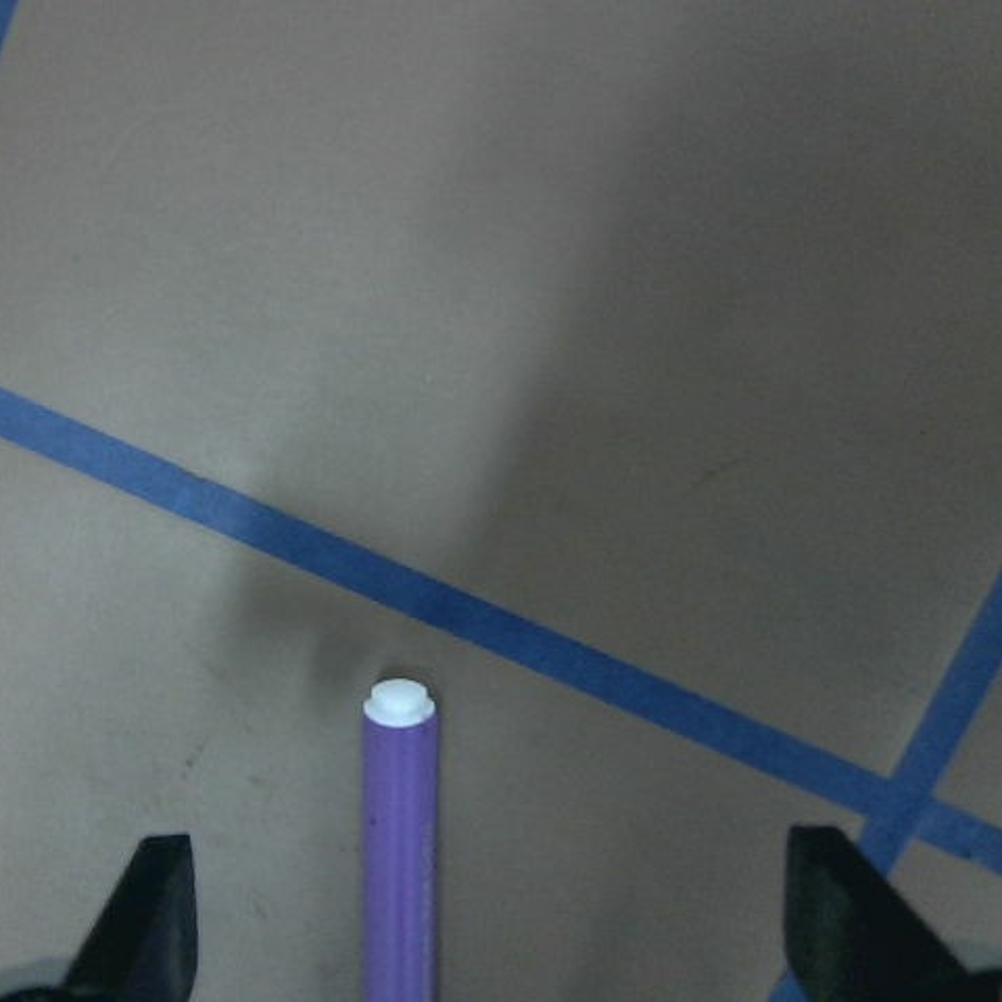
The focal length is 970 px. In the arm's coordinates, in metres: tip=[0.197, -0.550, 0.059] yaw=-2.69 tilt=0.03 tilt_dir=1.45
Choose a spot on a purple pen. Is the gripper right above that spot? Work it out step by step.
Purple pen: pixel (403, 856)
Going straight down, the gripper lands at: (470, 732)
Gap right in the picture ~ -0.015 m
Gap up in the picture ~ -0.024 m
Picture right, in the arm's axes = (cos(yaw), sin(yaw)) = (cos(-2.69), sin(-2.69)) = (-0.900, -0.436)
Picture up, in the arm's axes = (-sin(yaw), cos(yaw)) = (0.436, -0.900)
Move = gap right * picture right + gap up * picture up = -0.015 * (-0.900, -0.436) + (-0.024) * (0.436, -0.900) = (0.003, 0.028) m
Goal = tip + move = (0.197, -0.550) + (0.003, 0.028) = (0.200, -0.522) m
Distance to move = sqrt(0.003**2 + 0.028**2) = 0.028 m
Lined up (within 0.02 m)? 0.028 >= 0.02, so no
